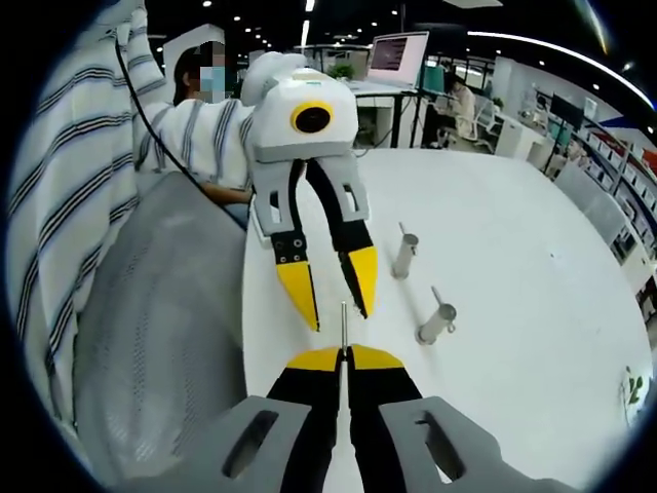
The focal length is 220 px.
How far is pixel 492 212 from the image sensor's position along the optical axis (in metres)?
0.39

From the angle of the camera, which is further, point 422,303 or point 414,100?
point 414,100

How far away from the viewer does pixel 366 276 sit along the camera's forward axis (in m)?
0.14

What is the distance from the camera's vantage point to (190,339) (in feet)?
0.61

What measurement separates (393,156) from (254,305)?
0.51 m

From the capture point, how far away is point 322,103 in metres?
0.11

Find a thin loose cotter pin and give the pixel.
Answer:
(344, 324)

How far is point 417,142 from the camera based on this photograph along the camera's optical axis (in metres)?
1.94

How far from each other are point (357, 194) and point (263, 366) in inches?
7.73

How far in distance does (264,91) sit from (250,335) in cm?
23.8

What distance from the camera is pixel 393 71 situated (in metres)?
0.57

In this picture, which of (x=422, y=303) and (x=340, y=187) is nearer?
(x=340, y=187)

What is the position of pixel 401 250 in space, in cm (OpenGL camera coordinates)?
(7.3, 0.1, -24.7)

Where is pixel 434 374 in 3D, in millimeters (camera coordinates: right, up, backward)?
(103, -133, -192)

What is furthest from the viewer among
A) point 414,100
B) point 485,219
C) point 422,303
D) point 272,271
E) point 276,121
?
point 414,100

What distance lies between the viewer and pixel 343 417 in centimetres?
16.7

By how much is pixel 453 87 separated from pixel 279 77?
2.37 metres

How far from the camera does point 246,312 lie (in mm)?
244
